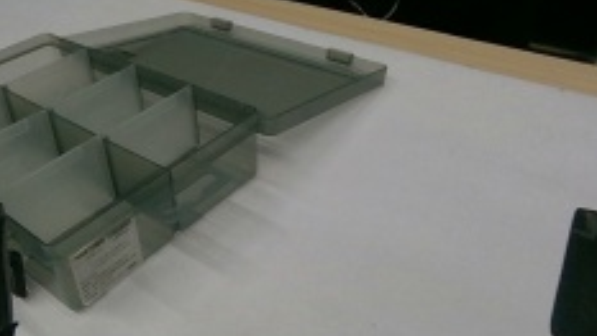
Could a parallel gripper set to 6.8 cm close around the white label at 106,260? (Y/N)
Y

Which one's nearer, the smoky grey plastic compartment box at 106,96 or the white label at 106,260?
It looks like the white label is nearer.

